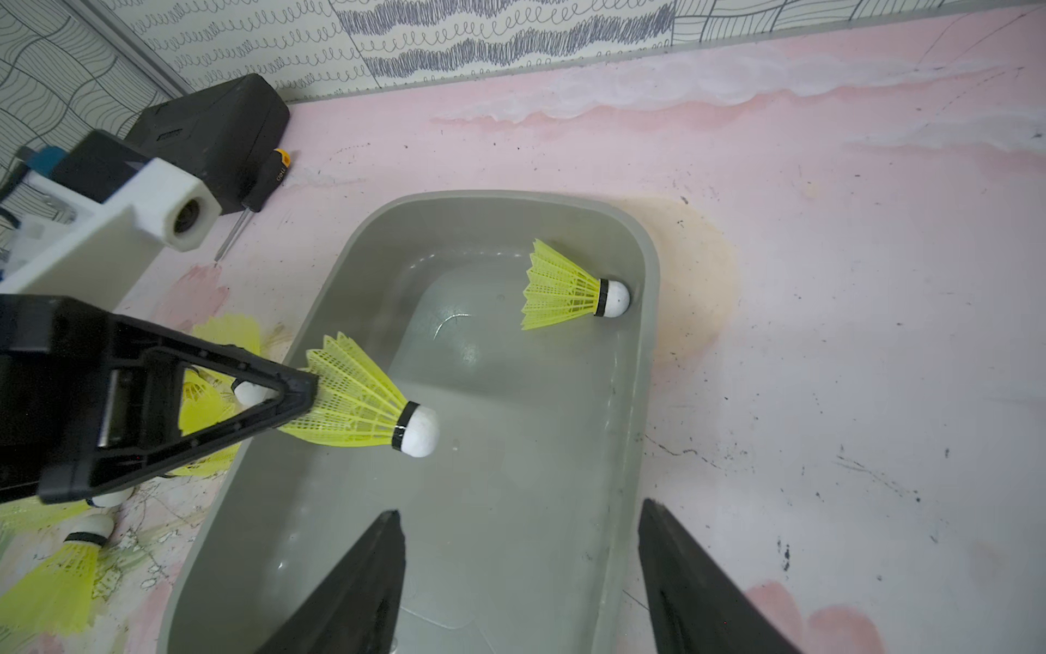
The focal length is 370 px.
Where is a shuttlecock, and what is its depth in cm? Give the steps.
Location: (361, 412)
Edge pixels: (318, 384), (438, 429)
Size in the image = √((438 - 318)² + (429 - 384)²) = 128 px
Real size ≈ 6.6 cm
Depth = focal length · real size / size in the image = 370 · 6.6 / 128 = 19.1 cm
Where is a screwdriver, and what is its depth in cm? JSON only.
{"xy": [274, 167], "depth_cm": 47.8}
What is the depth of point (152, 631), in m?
0.28
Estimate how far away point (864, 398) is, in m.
0.22
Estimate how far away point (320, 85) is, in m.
0.58
